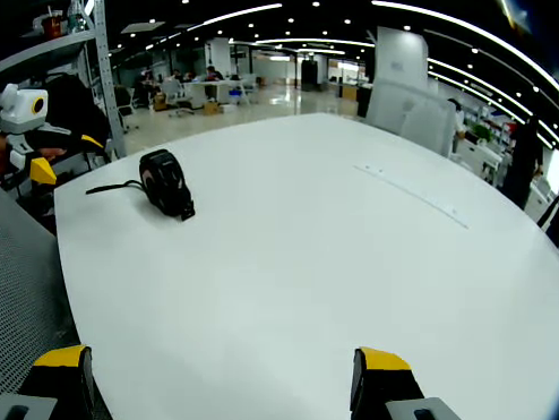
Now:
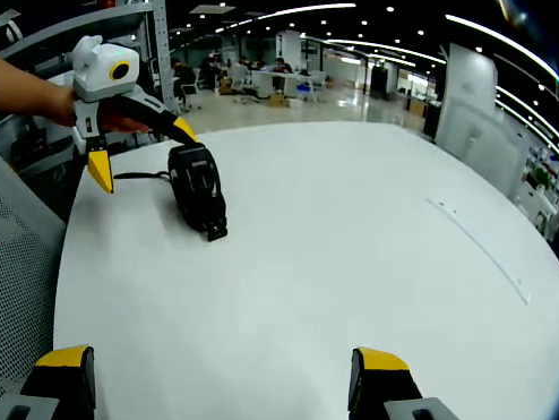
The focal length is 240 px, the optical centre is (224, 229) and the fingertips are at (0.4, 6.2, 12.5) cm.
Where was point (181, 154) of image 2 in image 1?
[152, 158]
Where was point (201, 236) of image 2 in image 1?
[176, 219]
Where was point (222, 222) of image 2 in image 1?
[190, 205]
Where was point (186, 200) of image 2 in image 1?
[161, 194]
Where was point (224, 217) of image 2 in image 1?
[191, 201]
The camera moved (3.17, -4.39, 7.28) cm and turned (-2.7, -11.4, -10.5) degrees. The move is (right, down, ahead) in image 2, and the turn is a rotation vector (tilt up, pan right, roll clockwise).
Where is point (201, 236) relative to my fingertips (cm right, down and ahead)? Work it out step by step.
In image 1: (176, 219)
Lens distortion: small
Without the rotation = (176, 219) rotated by (2.7, 11.4, 10.5) degrees = (228, 204)
Disparity in y = 204 - 236 = -32 px
Pixels from centre = 204 - 229 = -25 px
Depth = (focal length * move down - pixels from centre * move ahead) / disparity = (240 * (-4.39) - (-25) * 7.28) / (-32) = (-1053.6 - (-182)) / (-32) = -871.6 / (-32) = 27.2 cm
Right of the camera = (x - centre x) * depth / focal length = (201 - 224) * 27.2 / 240 = -2.6 cm
Down from the camera = (y - centre y) * depth / focal length = (236 - 229) * 27.2 / 240 = 0.8 cm
From the fingertips = (right, down, depth) - fingertips = (-2.6, 0.8, 27.2) - (0.4, 6.2, 12.5) = (-3.0, -5.4, 14.7) cm
Between the fingers? no
